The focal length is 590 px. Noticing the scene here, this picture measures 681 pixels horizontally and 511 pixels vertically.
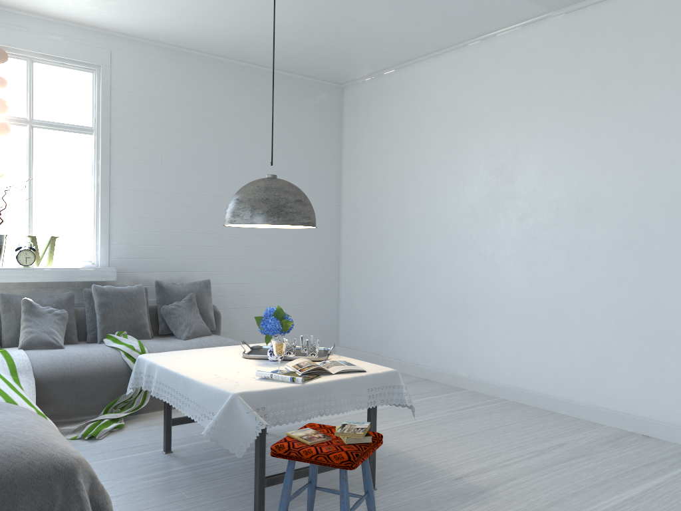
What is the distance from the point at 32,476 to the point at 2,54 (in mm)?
4391

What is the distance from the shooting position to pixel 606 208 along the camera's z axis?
16.6 ft

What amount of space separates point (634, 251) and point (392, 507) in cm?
301

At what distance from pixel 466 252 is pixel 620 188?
175 centimetres

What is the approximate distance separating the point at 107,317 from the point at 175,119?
239cm

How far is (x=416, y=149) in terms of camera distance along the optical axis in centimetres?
687

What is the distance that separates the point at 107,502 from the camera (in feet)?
9.26

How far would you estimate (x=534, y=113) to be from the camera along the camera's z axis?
18.4 ft

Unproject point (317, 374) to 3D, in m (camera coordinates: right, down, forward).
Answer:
(-0.14, 0.64, 3.48)

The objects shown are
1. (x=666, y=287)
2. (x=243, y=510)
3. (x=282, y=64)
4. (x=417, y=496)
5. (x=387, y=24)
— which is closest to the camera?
(x=243, y=510)

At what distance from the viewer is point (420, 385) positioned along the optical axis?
6.38 m

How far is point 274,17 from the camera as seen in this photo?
12.3ft

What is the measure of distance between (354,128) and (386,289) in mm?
2199

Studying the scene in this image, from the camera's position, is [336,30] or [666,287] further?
[336,30]

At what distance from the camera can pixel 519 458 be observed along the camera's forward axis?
4.16m

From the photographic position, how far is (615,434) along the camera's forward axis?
15.7 feet

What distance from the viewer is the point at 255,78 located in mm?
7207

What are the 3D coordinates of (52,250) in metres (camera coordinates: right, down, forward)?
(-2.84, -0.15, 5.81)

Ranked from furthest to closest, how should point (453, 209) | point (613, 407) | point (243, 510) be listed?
1. point (453, 209)
2. point (613, 407)
3. point (243, 510)

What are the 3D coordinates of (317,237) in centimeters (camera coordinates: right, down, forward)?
(-31, -39, 785)

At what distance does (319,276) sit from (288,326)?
4.13 m

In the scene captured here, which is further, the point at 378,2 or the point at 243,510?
the point at 378,2
